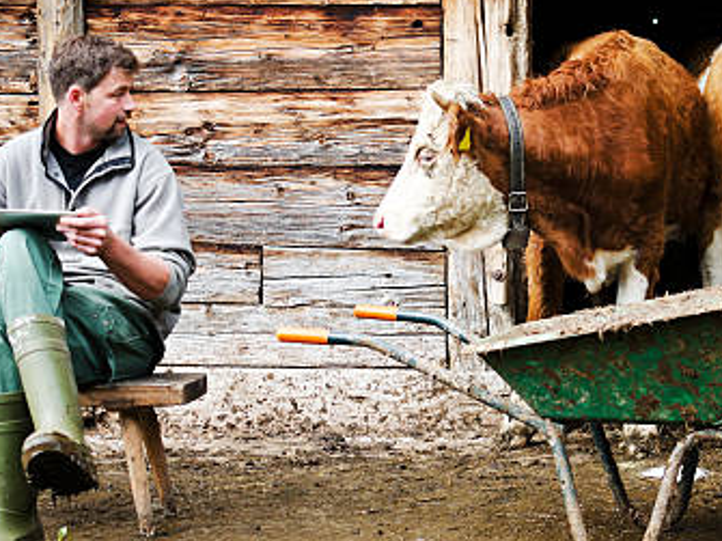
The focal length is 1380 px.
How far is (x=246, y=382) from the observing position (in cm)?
587

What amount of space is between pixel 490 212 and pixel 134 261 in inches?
59.0

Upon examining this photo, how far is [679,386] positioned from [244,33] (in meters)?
2.91

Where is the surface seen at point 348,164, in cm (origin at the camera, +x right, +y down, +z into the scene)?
(-5, -44, 574)

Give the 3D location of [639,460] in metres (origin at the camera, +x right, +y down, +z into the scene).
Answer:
(1.05, 0.71, 5.15)

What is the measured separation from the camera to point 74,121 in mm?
4236

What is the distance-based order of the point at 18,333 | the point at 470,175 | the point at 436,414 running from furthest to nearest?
the point at 436,414
the point at 470,175
the point at 18,333

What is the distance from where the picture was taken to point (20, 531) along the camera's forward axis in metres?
3.69

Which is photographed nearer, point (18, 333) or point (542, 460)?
point (18, 333)

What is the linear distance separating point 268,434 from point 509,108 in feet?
5.95

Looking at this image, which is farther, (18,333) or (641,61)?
(641,61)

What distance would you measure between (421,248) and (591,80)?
1054 millimetres

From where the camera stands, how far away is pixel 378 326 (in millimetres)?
5865

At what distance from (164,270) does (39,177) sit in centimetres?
55

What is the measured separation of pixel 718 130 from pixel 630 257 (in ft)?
2.73

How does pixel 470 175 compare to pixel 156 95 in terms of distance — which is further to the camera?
pixel 156 95

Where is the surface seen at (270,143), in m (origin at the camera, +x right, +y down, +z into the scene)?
(-0.38, -0.53, 5.81)

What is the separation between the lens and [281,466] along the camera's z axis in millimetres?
5233

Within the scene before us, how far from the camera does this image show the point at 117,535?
13.7 feet

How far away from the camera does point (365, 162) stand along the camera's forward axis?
572cm

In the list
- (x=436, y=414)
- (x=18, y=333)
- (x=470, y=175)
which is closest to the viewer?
(x=18, y=333)

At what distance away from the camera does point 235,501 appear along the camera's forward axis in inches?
183

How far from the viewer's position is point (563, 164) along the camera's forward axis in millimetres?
4958
